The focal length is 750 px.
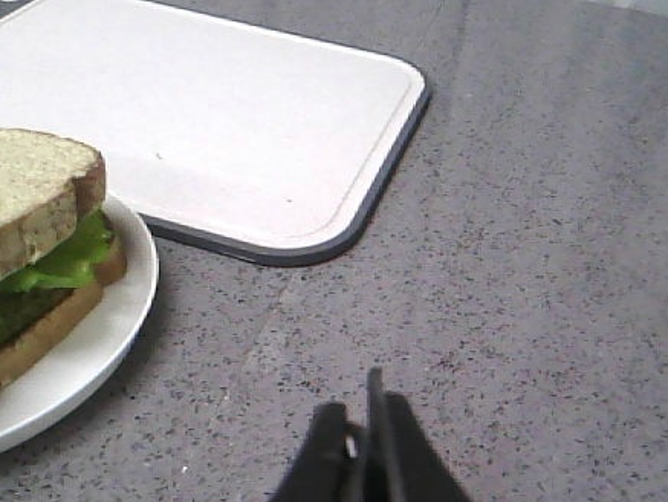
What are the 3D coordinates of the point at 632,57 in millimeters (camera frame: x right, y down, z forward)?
(240, -156, 606)

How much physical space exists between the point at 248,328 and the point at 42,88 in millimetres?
244

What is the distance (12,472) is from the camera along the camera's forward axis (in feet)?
0.905

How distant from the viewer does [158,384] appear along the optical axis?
0.311 meters

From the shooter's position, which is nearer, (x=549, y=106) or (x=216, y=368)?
(x=216, y=368)

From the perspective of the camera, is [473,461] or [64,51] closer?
[473,461]

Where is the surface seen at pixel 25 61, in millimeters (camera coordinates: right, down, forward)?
(-204, -125, 505)

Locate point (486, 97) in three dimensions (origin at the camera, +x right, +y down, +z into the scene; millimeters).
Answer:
(109, -109, 533)

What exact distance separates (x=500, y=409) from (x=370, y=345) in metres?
0.063

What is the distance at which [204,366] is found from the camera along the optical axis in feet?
1.053

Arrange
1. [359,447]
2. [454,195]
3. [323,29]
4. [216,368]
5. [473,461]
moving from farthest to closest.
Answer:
[323,29]
[454,195]
[216,368]
[473,461]
[359,447]

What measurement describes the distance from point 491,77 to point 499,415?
0.318 m

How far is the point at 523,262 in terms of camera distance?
0.392 metres

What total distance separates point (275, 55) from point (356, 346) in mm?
278

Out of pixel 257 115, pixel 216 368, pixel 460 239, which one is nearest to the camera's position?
pixel 216 368

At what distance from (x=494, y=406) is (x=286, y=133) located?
220mm

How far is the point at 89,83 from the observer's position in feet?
1.607

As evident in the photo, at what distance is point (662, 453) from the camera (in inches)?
11.97

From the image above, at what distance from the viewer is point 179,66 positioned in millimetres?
517

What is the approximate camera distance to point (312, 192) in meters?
0.414

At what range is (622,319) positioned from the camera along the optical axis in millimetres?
364

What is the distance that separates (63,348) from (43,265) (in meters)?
0.038

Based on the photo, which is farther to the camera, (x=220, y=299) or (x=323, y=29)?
(x=323, y=29)
